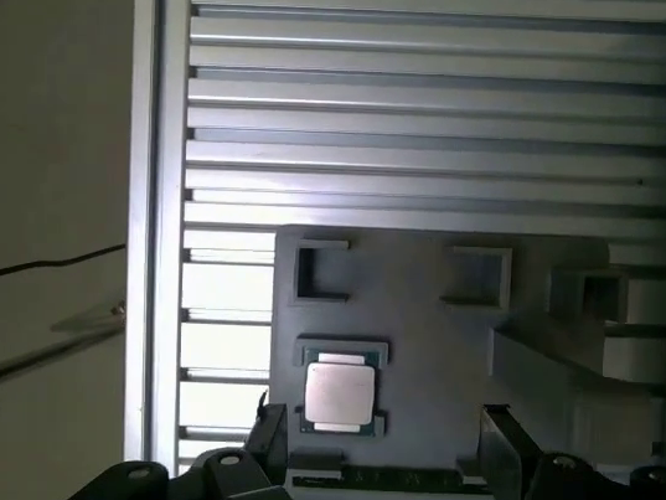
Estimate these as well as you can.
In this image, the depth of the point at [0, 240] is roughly 1169 millimeters.
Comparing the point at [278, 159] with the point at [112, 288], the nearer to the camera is the point at [278, 159].
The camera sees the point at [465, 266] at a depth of 314 millimeters.
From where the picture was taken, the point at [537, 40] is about 319 millimeters away.
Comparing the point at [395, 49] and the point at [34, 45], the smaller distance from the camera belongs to the point at [395, 49].
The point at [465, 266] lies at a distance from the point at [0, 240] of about 1221 millimeters.
